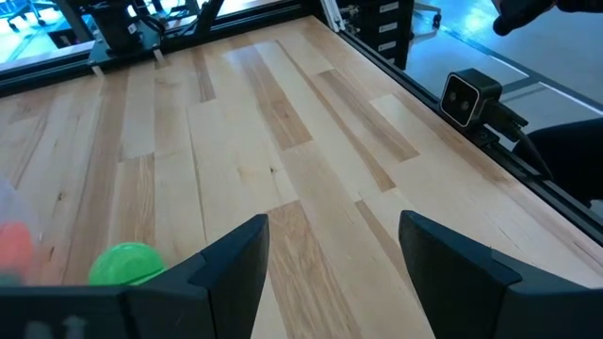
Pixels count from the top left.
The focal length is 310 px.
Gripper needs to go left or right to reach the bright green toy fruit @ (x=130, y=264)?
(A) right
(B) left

(B)

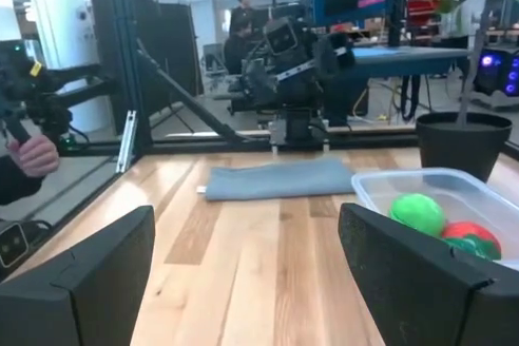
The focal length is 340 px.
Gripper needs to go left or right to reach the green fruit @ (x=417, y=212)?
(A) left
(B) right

(B)

